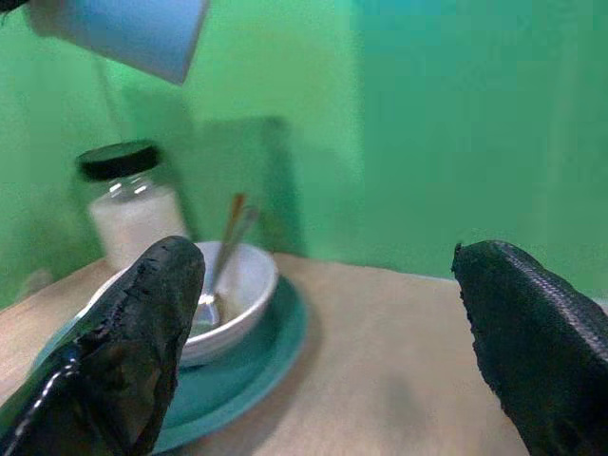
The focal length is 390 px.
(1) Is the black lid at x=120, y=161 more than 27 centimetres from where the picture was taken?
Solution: yes
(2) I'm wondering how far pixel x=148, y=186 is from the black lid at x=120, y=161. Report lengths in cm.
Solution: Roughly 4.5 centimetres in a straight line.
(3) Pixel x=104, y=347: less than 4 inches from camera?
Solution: yes
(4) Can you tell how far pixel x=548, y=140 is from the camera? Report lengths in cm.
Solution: It's 31.9 centimetres away.
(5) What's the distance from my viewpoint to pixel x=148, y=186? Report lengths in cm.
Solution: Maybe 48.0 centimetres.
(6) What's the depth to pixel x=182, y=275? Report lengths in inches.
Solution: The camera is 3.4 inches from pixel x=182, y=275.
